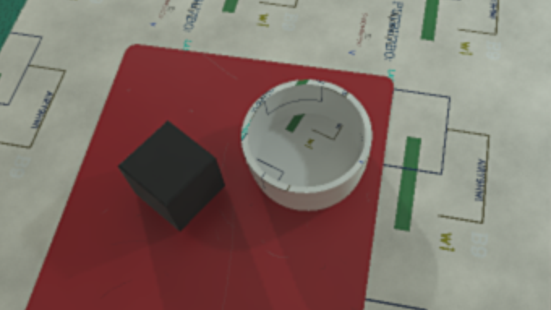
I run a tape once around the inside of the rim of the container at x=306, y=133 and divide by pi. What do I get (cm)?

9.1

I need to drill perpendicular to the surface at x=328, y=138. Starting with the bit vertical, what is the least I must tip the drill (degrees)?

0

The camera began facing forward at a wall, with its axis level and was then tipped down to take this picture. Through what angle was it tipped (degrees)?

61

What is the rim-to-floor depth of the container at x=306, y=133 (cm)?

3.9

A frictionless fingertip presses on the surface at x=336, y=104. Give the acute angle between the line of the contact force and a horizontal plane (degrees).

4

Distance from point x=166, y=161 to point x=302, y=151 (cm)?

11.5

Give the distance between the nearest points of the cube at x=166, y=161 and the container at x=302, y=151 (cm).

2.1

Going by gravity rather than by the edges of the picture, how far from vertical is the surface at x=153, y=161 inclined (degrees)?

90

